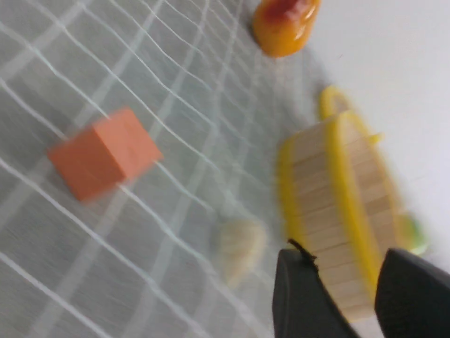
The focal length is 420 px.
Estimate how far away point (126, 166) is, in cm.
20.3
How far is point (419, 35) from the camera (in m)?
0.71
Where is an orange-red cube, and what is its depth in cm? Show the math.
Position in the image: (105, 155)
Endpoints: (65, 181), (145, 130)
Size in the image = sqrt((145 - 65)^2 + (181 - 130)^2) = 95 px
Real size ≈ 4.9 cm
Distance from the camera = focal length * real size / size in the image = 420 * 4.9 / 95 = 21.7 cm
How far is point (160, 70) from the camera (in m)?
0.35
